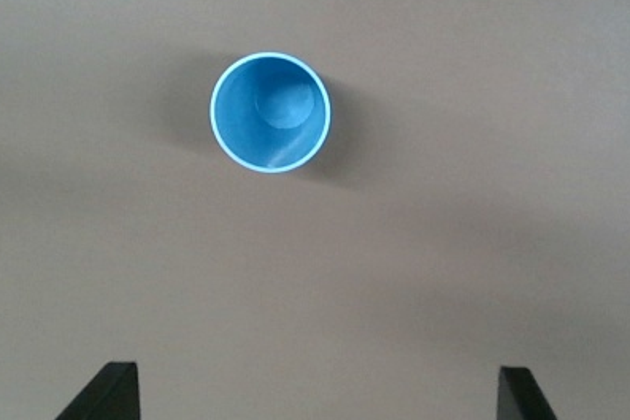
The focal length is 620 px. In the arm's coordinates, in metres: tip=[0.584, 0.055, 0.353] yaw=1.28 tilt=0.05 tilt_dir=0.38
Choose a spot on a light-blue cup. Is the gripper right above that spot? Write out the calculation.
Light-blue cup: pixel (270, 110)
Spot straight below the gripper: (332, 160)
Offset right in the picture ≈ -0.051 m
Offset up in the picture ≈ 0.043 m
Picture right, in the arm's axes = (cos(yaw), sin(yaw)) = (cos(1.28), sin(1.28)) = (0.287, 0.958)
Picture up, in the arm's axes = (-sin(yaw), cos(yaw)) = (-0.958, 0.287)
Move = offset right * picture right + offset up * picture up = -0.051 * (0.287, 0.958) + 0.043 * (-0.958, 0.287) = (-0.056, -0.037) m
Target = tip + move = (0.584, 0.055) + (-0.056, -0.037) = (0.528, 0.018) m
Distance to move = sqrt((-0.056)^2 + (-0.037)^2) = 0.067 m
Lined up (within 0.02 m)? 0.067 >= 0.02, so no
